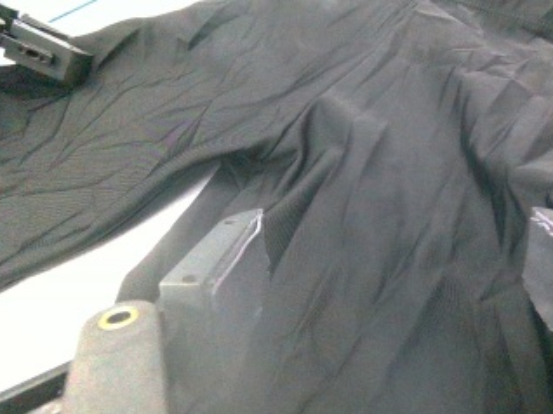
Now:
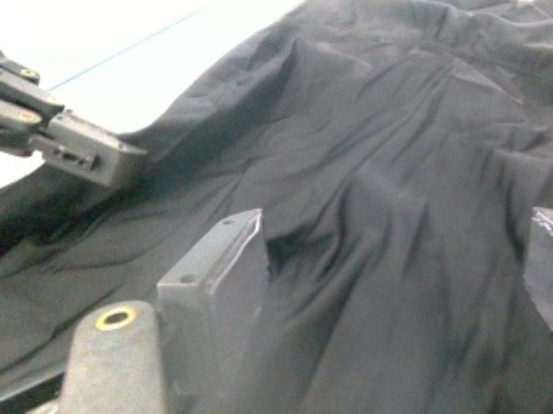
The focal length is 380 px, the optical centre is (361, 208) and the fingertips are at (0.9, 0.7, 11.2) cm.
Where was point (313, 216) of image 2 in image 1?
[277, 134]
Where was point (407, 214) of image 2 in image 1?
[369, 134]
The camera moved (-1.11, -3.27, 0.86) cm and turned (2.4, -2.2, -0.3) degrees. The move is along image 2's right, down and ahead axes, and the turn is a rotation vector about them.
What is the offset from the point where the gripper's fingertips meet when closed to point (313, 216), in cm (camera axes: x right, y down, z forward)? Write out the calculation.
Match in image 1: (277, 134)
Lens distortion: small
With the camera's turn undone = (277, 134) rotated by (-2.4, 2.2, 0.3) degrees = (293, 151)
Parallax in y = 151 - 216 = -65 px
Pixels from centre = 151 - 208 = -57 px
Depth = (focal length * move down - pixels from centre * move ahead) / parallax = (380 * (-3.27) - (-57) * 0.86) / (-65) = (-1242.6 - (-49.02)) / (-65) = -1193.58 / (-65) = 18.4 cm
Right of the camera = (x - centre x) * depth / focal length = (313 - 361) * 18.4 / 380 = -2.3 cm
Down from the camera = (y - centre y) * depth / focal length = (216 - 208) * 18.4 / 380 = 0.4 cm
From the fingertips = (right, down, depth) - fingertips = (-2.3, 0.4, 18.4) - (0.9, 0.7, 11.2) = (-3.2, -0.3, 7.2) cm
If I closed now, would that point be between the fingertips? no
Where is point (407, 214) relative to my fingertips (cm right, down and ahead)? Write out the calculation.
Match in image 1: (369, 134)
Lens distortion: small
With the camera's turn undone = (369, 134) rotated by (-2.4, 2.2, 0.3) degrees = (384, 150)
Parallax in y = 150 - 214 = -64 px
Pixels from centre = 150 - 208 = -58 px
Depth = (focal length * move down - pixels from centre * move ahead) / parallax = (380 * (-3.27) - (-58) * 0.86) / (-64) = (-1242.6 - (-49.88)) / (-64) = -1192.72 / (-64) = 18.6 cm
Right of the camera = (x - centre x) * depth / focal length = (407 - 361) * 18.6 / 380 = 2.3 cm
Down from the camera = (y - centre y) * depth / focal length = (214 - 208) * 18.6 / 380 = 0.3 cm
From the fingertips = (right, down, depth) - fingertips = (2.3, 0.3, 18.6) - (0.9, 0.7, 11.2) = (1.4, -0.4, 7.4) cm
If I closed now, would that point be between the fingertips? no
